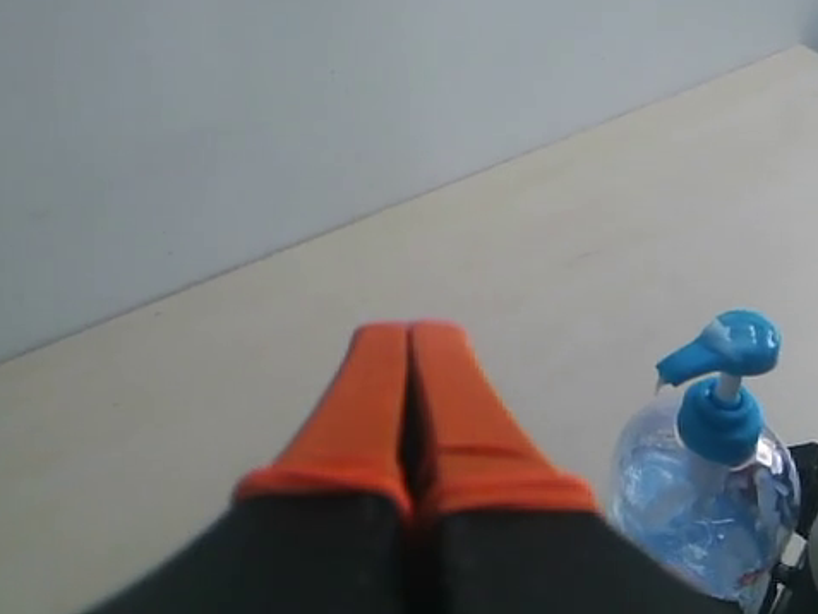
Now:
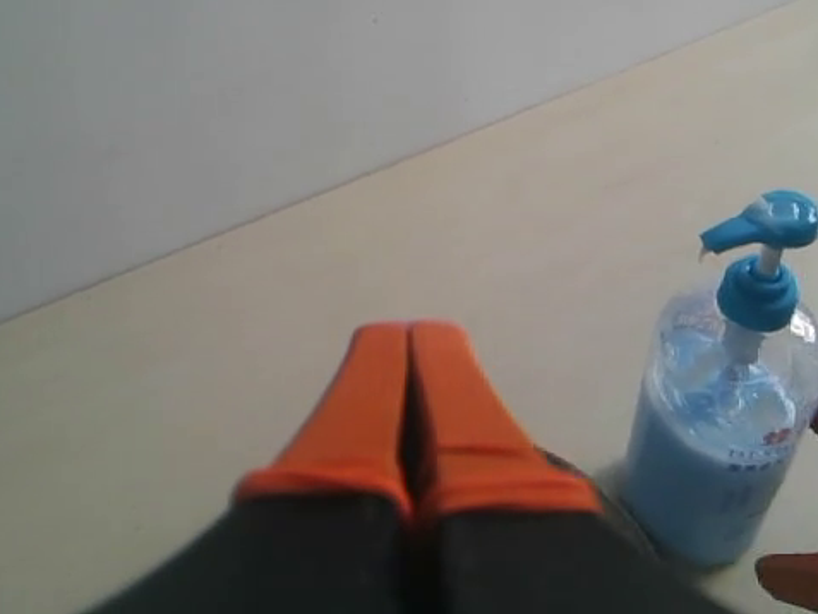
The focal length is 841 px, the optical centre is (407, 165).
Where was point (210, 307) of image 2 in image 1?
[143, 372]
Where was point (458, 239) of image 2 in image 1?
[412, 303]
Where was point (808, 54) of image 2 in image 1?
[773, 117]
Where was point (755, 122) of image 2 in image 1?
[719, 188]
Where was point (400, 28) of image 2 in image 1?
[361, 81]
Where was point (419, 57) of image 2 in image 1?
[380, 110]
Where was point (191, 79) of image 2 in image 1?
[133, 131]
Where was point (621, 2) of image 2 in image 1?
[590, 58]
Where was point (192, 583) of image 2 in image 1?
on the gripper
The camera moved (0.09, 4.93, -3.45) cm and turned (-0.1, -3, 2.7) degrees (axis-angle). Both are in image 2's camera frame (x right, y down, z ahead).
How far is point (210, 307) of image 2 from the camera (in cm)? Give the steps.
Match in image 1: (143, 372)
Lens distortion: small
Without the rotation = (143, 372) rotated by (0.1, 3, -2.7) degrees = (201, 378)
Shift in y = 378 - 307 = 71 px
Pixels from centre = 378 - 165 = 213 px
Depth = (focal length × move down - pixels from centre × move ahead) / shift = (841 × 4.93 - 213 × (-3.45)) / 71 = (4146.13 - (-734.85)) / 71 = 4880.98 / 71 = 68.7 cm
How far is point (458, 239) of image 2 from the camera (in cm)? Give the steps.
Match in image 1: (412, 303)
Lens distortion: small
Without the rotation = (412, 303) rotated by (0.1, 3, -2.7) degrees = (463, 300)
Shift in y = 300 - 239 = 61 px
Pixels from centre = 300 - 165 = 135 px
Depth = (focal length × move down - pixels from centre × move ahead) / shift = (841 × 4.93 - 135 × (-3.45)) / 61 = (4146.13 - (-465.75)) / 61 = 4611.88 / 61 = 75.6 cm
